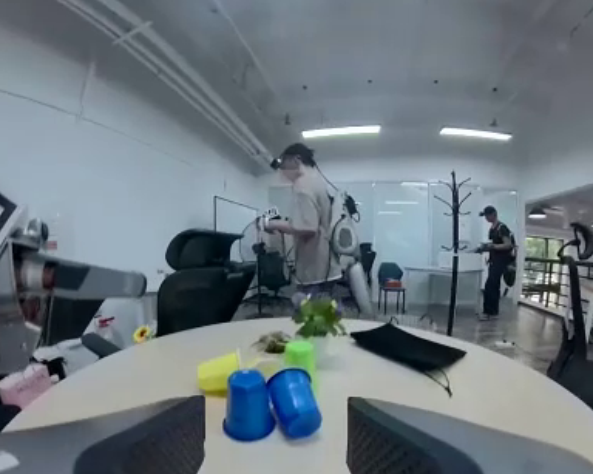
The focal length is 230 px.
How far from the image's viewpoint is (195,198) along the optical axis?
2.92 metres

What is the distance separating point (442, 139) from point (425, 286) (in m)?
2.90

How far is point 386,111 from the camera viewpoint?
13.035 feet

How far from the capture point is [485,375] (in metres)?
0.35

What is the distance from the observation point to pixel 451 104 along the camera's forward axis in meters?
3.54

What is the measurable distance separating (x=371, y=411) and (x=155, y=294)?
167.7 centimetres

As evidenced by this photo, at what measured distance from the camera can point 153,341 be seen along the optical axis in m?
0.53

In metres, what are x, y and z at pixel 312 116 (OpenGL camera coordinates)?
(0.316, 2.237, -4.249)

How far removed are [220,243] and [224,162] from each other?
129.97 inches

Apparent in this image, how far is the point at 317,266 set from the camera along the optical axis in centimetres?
142.5

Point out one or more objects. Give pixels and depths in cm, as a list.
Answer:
- black pouch [406,345]: 50.3 cm

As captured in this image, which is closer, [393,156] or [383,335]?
[383,335]

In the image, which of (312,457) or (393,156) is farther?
(393,156)

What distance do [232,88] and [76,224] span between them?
2893 millimetres

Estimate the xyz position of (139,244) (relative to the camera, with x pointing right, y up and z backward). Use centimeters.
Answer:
(-147.3, -2.3, -194.6)

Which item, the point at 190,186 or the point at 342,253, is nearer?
the point at 342,253

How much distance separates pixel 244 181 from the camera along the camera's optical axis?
4409 millimetres

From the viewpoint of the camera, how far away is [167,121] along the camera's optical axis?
2.48 metres
